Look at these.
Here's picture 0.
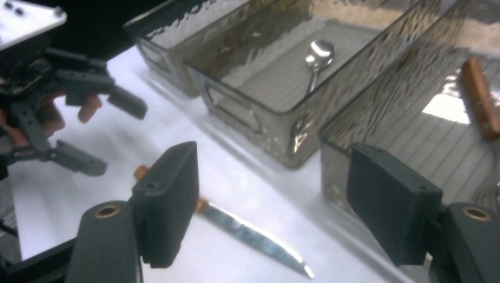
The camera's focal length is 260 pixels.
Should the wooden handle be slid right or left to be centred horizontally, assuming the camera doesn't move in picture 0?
Left.
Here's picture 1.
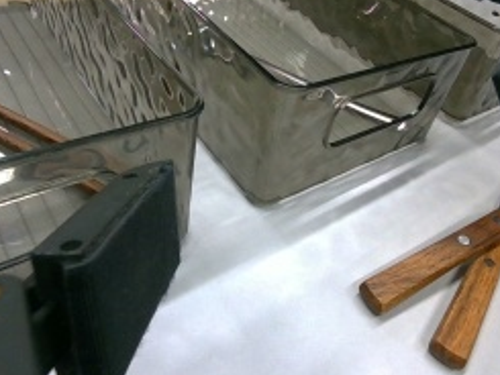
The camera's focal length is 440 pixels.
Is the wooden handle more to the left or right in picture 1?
Right.
